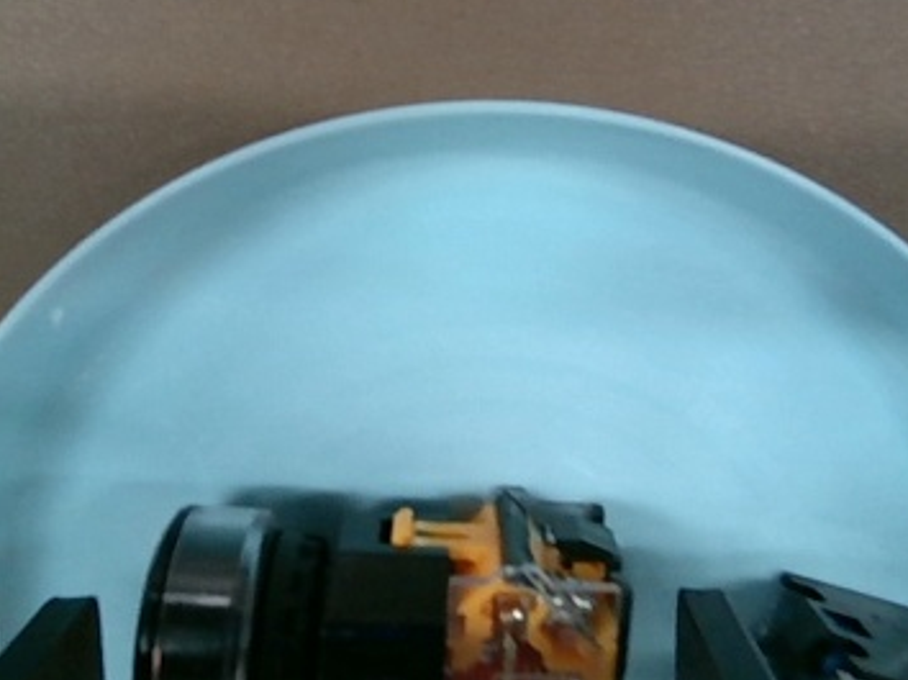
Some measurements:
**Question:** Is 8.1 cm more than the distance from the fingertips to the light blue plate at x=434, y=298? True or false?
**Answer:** true

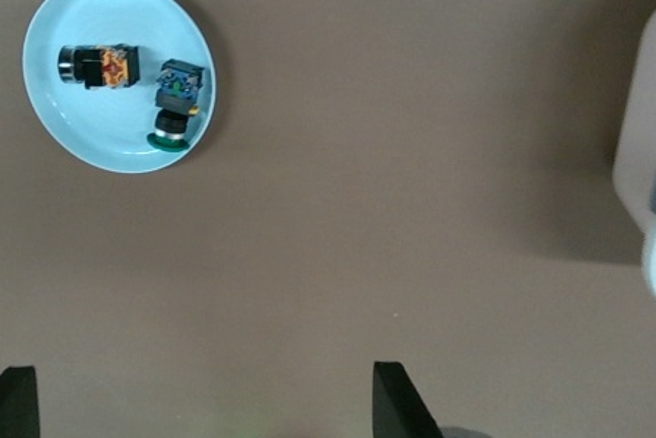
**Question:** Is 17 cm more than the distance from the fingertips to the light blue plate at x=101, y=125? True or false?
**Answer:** false

